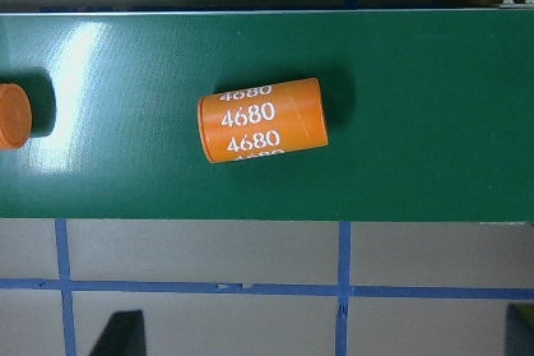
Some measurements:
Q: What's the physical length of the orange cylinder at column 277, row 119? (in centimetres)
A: About 8.0 centimetres
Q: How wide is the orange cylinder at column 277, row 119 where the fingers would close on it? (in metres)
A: About 0.045 metres
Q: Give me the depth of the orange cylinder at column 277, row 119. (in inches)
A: About 15.0 inches
